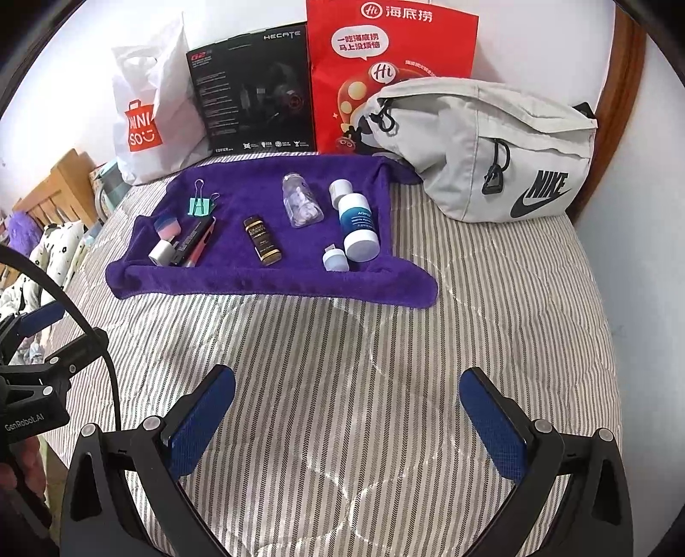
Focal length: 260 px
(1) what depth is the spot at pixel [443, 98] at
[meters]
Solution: 0.205
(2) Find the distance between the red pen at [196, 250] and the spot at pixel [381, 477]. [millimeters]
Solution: 311
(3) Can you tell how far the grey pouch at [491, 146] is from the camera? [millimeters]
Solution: 221
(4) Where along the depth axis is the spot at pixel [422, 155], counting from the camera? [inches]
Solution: 10.7
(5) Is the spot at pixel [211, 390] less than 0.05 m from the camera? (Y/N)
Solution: N
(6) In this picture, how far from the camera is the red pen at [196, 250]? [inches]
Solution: 11.1
